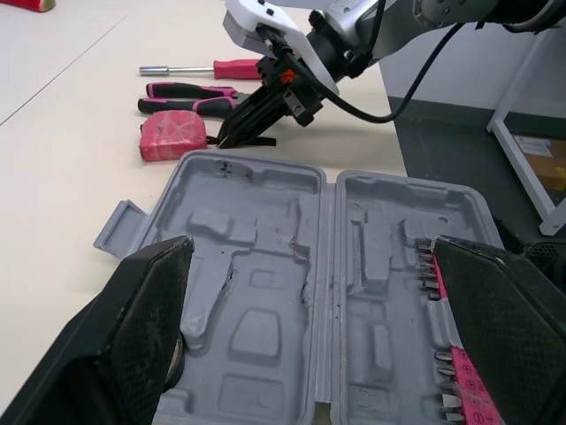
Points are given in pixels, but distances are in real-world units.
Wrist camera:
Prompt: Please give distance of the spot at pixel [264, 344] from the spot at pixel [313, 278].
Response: Approximately 2.0 inches

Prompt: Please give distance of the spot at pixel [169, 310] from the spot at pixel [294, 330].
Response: Approximately 5.4 inches

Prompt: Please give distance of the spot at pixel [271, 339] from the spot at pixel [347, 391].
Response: Approximately 1.9 inches

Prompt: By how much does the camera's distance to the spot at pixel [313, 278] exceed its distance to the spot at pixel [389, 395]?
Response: Approximately 1.5 inches

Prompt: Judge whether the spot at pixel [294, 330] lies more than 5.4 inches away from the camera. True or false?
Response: True

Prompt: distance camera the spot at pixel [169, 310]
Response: Approximately 3.1 inches

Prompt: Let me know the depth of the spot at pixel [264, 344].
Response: Approximately 7.7 inches

